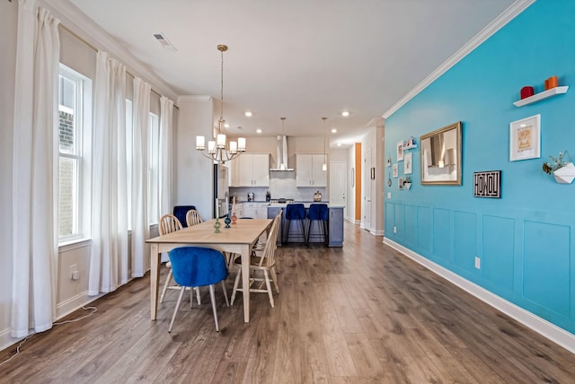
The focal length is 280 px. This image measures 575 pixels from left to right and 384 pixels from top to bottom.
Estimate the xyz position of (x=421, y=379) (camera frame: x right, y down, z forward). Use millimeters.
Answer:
(863, 1209, 1771)

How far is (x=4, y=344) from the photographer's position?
2.10 m

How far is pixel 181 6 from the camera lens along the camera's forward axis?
2.64 meters

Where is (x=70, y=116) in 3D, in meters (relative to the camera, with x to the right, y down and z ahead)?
(-2.29, -0.80, 2.90)

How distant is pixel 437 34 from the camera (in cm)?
308

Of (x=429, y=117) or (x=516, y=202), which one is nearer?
(x=516, y=202)

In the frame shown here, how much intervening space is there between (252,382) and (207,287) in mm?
1873

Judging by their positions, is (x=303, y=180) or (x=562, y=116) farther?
(x=303, y=180)

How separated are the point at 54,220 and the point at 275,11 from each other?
2.83 metres

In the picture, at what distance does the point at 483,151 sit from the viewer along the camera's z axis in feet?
10.2

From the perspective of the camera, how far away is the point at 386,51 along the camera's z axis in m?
3.45

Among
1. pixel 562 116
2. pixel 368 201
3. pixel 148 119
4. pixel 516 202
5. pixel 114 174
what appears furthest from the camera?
pixel 368 201

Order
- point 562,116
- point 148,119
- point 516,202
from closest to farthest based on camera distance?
point 562,116 < point 516,202 < point 148,119

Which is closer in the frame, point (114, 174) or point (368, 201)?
point (114, 174)

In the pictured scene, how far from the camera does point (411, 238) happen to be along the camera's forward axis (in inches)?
195

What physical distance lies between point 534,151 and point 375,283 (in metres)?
2.20

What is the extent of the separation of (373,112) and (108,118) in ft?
16.5

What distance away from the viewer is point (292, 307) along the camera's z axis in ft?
9.42

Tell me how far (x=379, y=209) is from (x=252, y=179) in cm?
371

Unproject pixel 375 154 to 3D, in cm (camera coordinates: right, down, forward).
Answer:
(236, -100, 743)

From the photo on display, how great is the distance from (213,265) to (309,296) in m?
1.33

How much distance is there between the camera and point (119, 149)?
11.1ft

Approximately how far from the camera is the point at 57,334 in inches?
91.7
